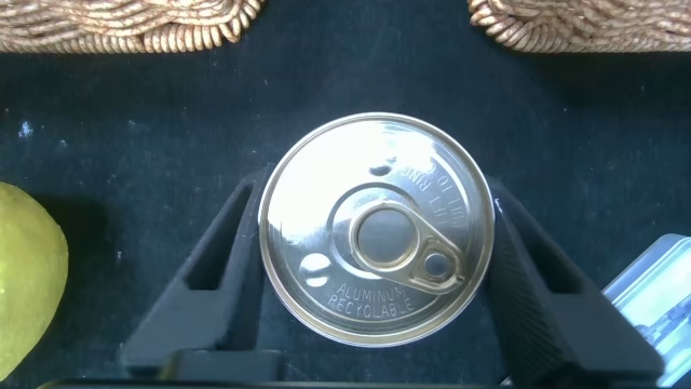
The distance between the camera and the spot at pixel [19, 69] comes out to 126 millimeters.
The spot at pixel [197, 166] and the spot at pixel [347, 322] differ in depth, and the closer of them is the spot at pixel [347, 322].
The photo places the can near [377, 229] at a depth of 101 millimeters.
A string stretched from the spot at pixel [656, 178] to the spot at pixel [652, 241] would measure 24 millimeters.
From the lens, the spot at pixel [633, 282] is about 129 millimeters away.
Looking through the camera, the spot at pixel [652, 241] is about 132 millimeters away.
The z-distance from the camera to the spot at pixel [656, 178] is 129 millimeters.
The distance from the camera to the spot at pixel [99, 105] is 127 millimeters.
